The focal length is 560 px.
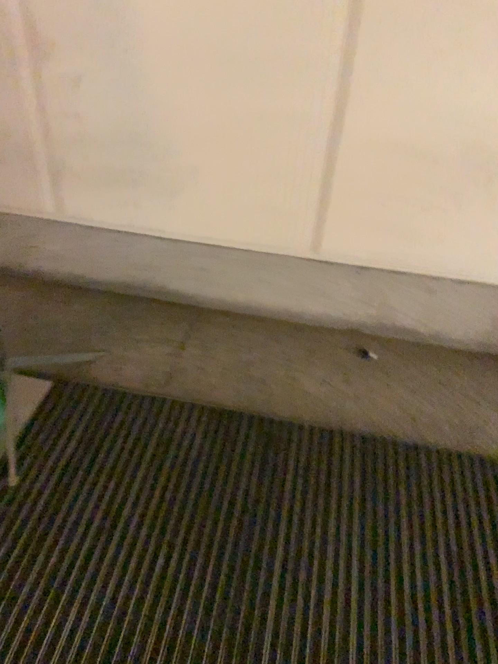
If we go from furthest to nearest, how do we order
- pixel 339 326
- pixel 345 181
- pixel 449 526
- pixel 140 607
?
pixel 339 326, pixel 345 181, pixel 449 526, pixel 140 607

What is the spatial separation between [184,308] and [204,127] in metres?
0.71

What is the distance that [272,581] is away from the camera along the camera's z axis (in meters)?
1.35

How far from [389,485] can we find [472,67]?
1.15 meters

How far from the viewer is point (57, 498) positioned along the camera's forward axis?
1.48 m

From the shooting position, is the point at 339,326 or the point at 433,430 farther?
the point at 339,326

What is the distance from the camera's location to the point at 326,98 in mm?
1578

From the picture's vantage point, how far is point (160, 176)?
1804mm

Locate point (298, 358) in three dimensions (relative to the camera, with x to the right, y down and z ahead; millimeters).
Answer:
(177, 116, 1954)

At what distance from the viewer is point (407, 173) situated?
5.51ft

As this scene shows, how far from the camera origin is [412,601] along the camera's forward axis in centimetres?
133

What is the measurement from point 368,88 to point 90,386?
4.02 ft

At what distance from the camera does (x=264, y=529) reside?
146 cm

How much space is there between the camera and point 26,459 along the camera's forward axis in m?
1.57

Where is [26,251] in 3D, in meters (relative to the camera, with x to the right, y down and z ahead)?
(-0.84, -0.28, 2.10)

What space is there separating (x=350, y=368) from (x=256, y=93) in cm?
94

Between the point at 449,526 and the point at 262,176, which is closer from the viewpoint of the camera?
the point at 449,526

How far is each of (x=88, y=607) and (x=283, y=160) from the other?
132 cm

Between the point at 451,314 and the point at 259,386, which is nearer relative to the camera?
the point at 259,386

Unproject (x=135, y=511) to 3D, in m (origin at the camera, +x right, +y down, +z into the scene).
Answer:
(-0.30, 0.49, 1.47)

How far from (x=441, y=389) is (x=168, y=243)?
1.06 metres

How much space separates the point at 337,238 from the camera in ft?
6.12

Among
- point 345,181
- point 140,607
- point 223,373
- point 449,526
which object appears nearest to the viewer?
point 140,607
